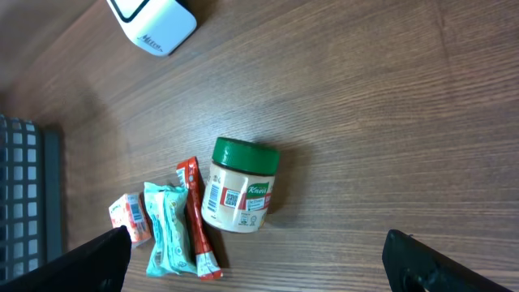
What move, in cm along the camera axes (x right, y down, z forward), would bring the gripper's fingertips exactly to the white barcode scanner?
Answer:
[-12.9, -19.5, 24.4]
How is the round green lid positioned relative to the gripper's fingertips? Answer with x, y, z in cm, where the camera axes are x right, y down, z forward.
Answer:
[-1.0, -2.4, 14.4]
